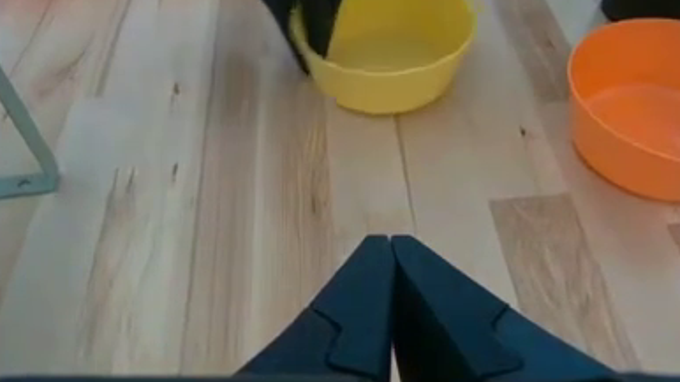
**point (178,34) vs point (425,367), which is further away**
Point (178,34) is deeper.

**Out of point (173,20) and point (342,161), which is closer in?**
Point (342,161) is the nearer one.

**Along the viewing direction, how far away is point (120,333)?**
About 0.282 m from the camera.

